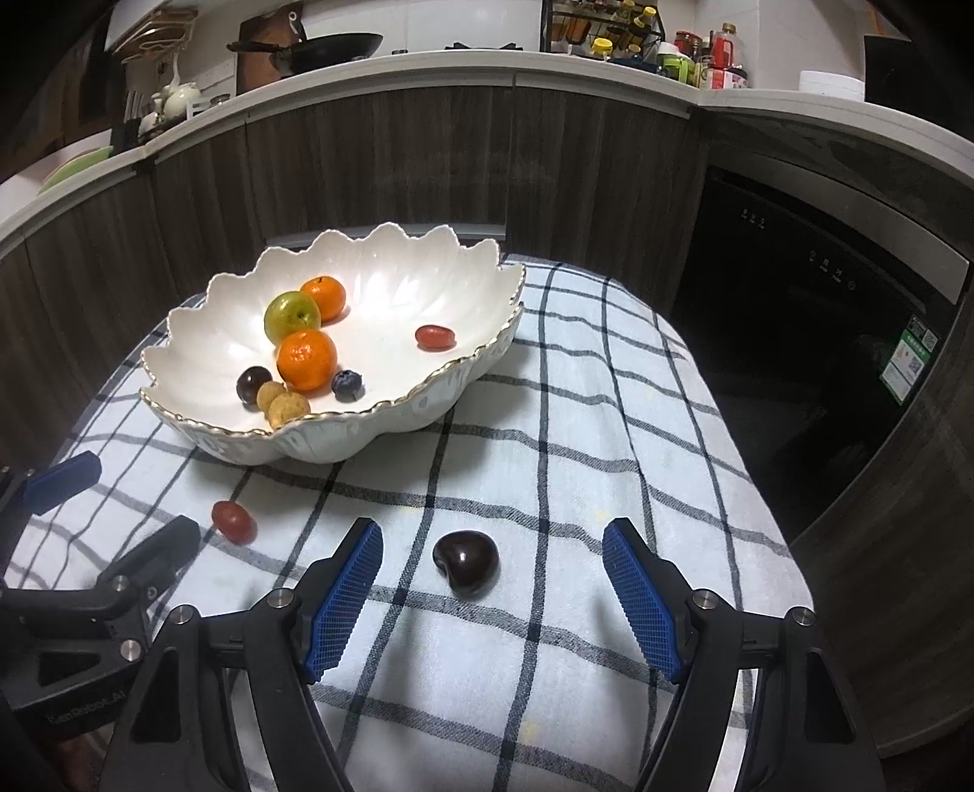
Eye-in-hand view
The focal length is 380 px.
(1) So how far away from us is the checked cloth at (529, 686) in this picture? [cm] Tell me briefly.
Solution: The checked cloth at (529, 686) sits about 12.1cm away.
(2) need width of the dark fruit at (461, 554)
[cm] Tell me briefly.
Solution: Somewhere near 2.4cm.
